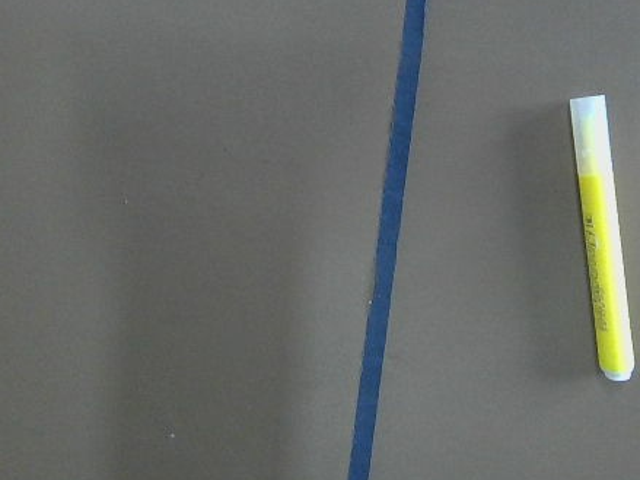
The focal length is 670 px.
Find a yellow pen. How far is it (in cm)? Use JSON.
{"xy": [591, 118], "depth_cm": 30.9}
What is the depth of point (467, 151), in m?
0.318
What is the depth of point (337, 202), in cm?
32.1
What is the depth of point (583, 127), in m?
0.310
